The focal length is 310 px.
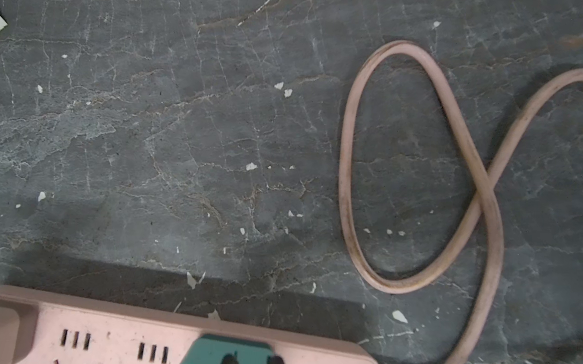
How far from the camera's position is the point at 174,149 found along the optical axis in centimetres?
19.4

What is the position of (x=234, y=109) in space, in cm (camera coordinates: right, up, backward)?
(-3.8, 4.4, -20.0)

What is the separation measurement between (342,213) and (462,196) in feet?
0.248

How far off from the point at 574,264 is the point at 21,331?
308mm

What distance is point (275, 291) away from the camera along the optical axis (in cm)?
18.6

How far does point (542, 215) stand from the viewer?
0.676 feet

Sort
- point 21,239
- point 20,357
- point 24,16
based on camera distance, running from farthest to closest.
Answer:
point 24,16 > point 21,239 > point 20,357

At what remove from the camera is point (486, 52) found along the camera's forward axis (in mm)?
219

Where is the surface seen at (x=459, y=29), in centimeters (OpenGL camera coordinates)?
(10.8, 9.3, -22.0)

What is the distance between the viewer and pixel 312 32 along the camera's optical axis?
212 millimetres

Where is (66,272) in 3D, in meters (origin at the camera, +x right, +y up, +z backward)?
(-0.141, -0.053, -0.178)

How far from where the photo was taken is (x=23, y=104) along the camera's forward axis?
19.0cm

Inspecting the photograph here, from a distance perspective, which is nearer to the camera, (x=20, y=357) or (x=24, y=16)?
(x=20, y=357)

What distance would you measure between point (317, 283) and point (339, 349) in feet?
0.122

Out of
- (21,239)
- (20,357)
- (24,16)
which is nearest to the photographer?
(20,357)

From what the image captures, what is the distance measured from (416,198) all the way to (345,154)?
0.167 ft

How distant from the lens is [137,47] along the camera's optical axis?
0.202m

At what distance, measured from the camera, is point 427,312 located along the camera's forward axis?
0.192m

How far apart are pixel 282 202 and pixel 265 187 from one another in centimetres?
1.4

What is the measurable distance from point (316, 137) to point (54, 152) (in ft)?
0.561

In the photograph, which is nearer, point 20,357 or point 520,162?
point 20,357

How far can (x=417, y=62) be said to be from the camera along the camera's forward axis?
0.214 metres
